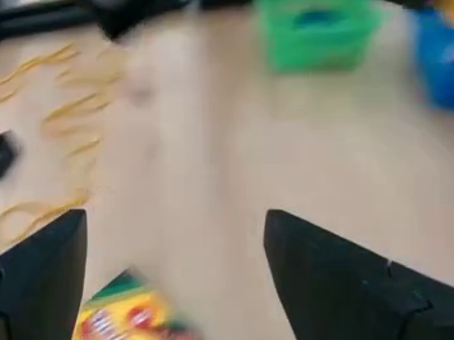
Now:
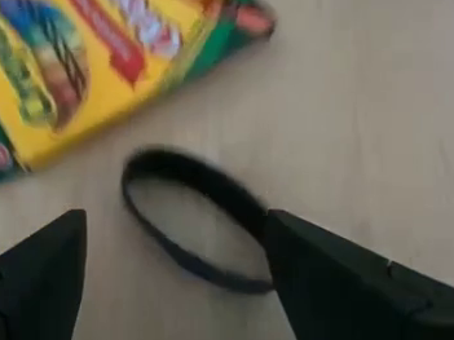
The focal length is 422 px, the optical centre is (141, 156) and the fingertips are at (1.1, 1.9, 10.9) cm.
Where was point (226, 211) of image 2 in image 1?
out of view
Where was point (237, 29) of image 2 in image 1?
out of view
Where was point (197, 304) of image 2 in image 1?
out of view
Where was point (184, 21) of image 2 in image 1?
out of view
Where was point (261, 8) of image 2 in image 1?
[190, 329]
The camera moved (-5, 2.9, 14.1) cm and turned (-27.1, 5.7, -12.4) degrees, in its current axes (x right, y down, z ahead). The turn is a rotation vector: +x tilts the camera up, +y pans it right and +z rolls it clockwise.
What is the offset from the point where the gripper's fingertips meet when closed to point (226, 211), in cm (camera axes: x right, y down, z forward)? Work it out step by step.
Match in image 1: out of view, so can't triangulate
Depth ≈ 13.0 cm
Right of the camera = (x - centre x) × depth / focal length = (226 - 141) × 13.0 / 422 = 2.6 cm
Down from the camera = (y - centre y) × depth / focal length = (211 - 156) × 13.0 / 422 = 1.7 cm
From the fingertips = (right, down, depth) - fingertips = (2.6, 1.7, 13.0) - (1.1, 1.9, 10.9) = (1.5, -0.2, 2.1) cm
Between the fingers? no
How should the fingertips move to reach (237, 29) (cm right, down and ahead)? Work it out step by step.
Match in image 1: out of view, so can't triangulate
Depth ≈ 14.2 cm
Right of the camera = (x - centre x) × depth / focal length = (237 - 141) × 14.2 / 422 = 3.2 cm
Down from the camera = (y - centre y) × depth / focal length = (29 - 156) × 14.2 / 422 = -4.3 cm
From the fingertips = (right, down, depth) - fingertips = (3.2, -4.3, 14.2) - (1.1, 1.9, 10.9) = (2.1, -6.2, 3.3) cm
Between the fingers? no
